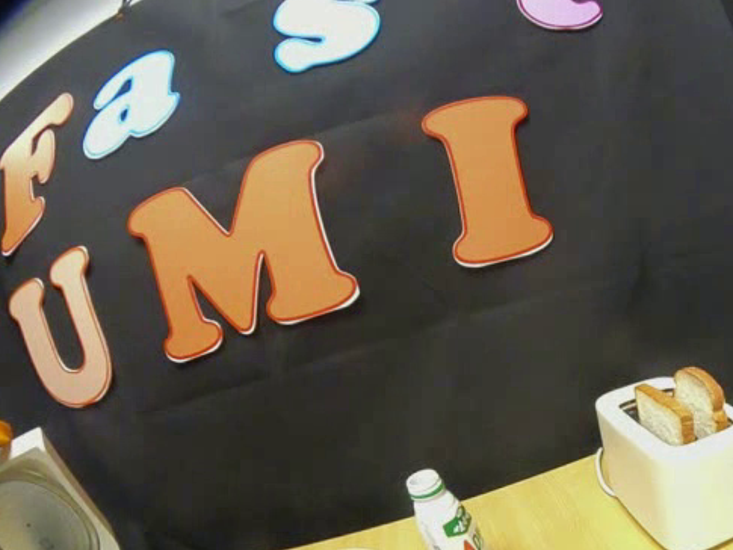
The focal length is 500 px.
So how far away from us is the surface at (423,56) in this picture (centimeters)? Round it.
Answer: Approx. 65 cm.
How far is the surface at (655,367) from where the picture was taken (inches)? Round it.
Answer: Approx. 24 in.
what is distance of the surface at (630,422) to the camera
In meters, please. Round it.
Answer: Approx. 0.42 m.
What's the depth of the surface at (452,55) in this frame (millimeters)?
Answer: Approx. 643 mm.
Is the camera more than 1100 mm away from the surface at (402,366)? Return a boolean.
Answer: False
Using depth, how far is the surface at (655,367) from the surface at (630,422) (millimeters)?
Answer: Approx. 249 mm.
